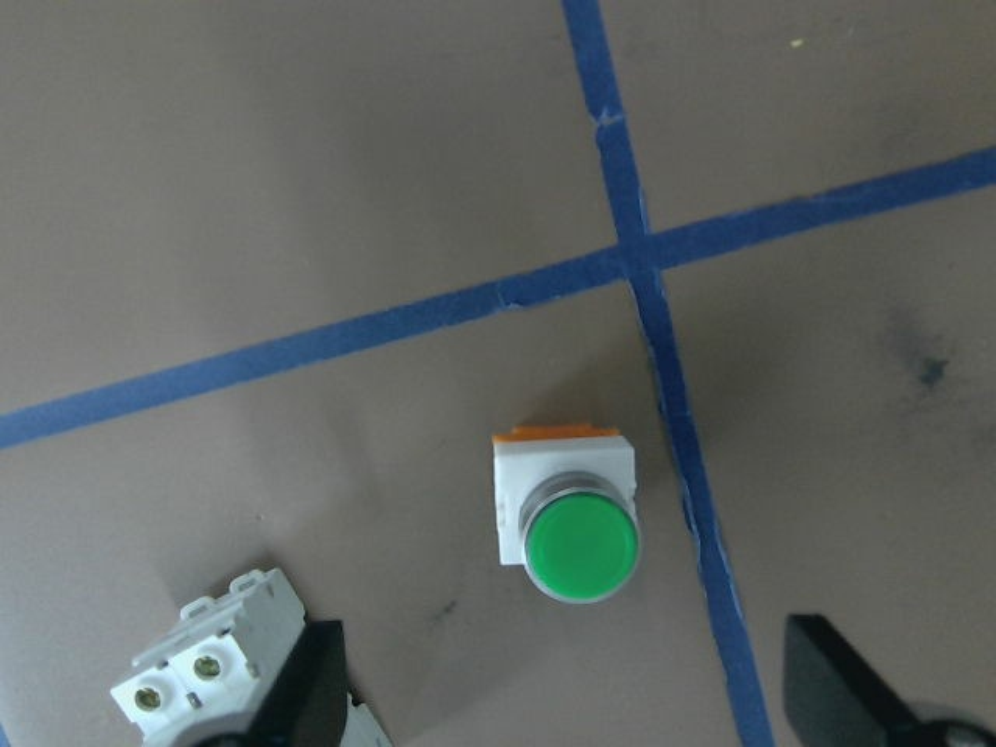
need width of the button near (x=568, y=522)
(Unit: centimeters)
roughly 2.5 cm
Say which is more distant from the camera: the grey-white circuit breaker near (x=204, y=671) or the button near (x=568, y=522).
the grey-white circuit breaker
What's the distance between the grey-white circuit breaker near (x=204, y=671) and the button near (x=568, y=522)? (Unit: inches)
roughly 4.1 in
